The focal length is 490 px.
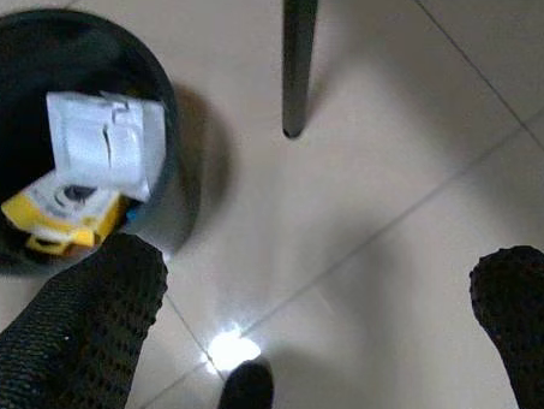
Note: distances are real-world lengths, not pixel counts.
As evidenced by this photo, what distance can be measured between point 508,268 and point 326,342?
55.7 centimetres

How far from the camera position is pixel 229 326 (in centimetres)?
63.3

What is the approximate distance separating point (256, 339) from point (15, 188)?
0.339m

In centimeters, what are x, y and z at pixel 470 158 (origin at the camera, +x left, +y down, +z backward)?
(-27.3, -6.3, -66.0)

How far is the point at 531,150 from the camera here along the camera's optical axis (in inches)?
26.00

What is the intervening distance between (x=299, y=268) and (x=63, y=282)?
22.45 inches

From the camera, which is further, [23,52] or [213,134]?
[213,134]

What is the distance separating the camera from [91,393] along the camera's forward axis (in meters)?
0.069

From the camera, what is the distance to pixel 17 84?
53.0 centimetres

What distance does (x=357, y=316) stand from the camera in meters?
0.625

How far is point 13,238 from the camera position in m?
0.517

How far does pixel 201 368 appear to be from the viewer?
62.5cm

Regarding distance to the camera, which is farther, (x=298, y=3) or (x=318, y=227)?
(x=318, y=227)

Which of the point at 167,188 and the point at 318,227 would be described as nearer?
the point at 167,188

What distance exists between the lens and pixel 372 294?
629 millimetres

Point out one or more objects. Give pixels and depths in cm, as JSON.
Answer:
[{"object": "yellow wrapper", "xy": [61, 215], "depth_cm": 52.3}, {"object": "white plastic tray", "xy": [102, 138], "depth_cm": 52.9}]

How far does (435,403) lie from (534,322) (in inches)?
23.23

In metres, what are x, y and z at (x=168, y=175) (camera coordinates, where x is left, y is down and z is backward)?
(0.098, -0.028, -0.466)
